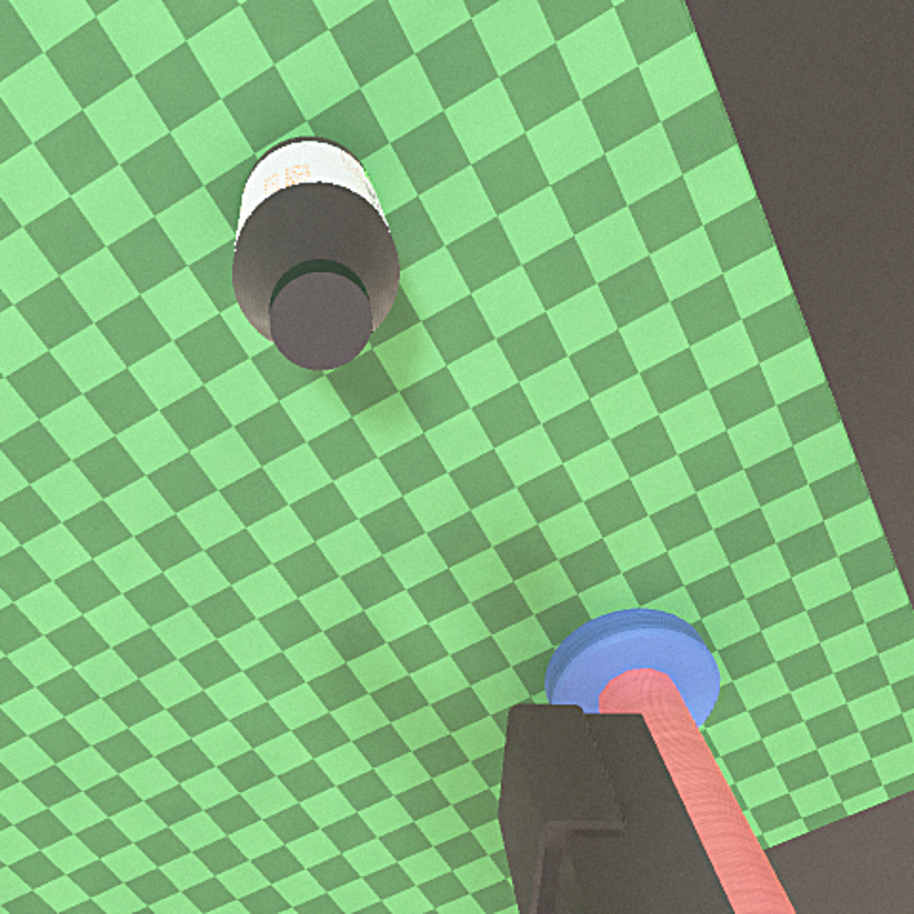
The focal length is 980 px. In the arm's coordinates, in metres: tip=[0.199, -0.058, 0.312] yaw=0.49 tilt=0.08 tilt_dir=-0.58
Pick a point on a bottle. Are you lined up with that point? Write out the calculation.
Bottle: at (313, 254)
Spot straight below the gripper: (262, 243)
Error right in the image: about 0.015 m
Error up in the image: about 0.001 m
Image right, in the arm's axes = (cos(yaw), sin(yaw)) = (cos(0.49), sin(0.49)) = (0.882, 0.471)
Image up, in the arm's axes = (-sin(yaw), cos(yaw)) = (-0.471, 0.882)
Move = error right * image right + error up * image up = 0.015 * (0.882, 0.471) + 0.001 * (-0.471, 0.882) = (0.013, 0.008) m
Goal = tip + move = (0.199, -0.058) + (0.013, 0.008) = (0.212, -0.050) m
Length of the move = sqrt(0.013^2 + 0.008^2) = 0.015 m
Lined up (within 0.02 m)? 0.015 < 0.02, so yes
